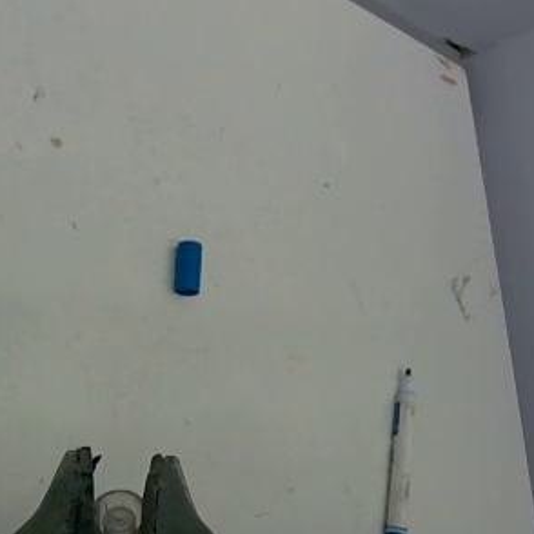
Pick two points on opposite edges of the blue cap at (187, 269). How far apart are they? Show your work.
Physical size ~ 3.3 cm
Edges: (187, 240), (187, 295)
Size in the image = 295 - 240 = 55 px
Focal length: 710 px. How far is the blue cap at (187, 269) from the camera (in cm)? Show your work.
Depth = focal length * physical size / size in the image = 710 * 3.3 / 55 = 42.6 cm
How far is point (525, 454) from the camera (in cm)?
75.5
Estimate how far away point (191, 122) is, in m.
0.46
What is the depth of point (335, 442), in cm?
50.6
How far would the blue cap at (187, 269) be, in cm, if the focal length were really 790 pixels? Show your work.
Depth = focal length * physical size / size in the image = 790 * 3.3 / 55 = 47.4 cm
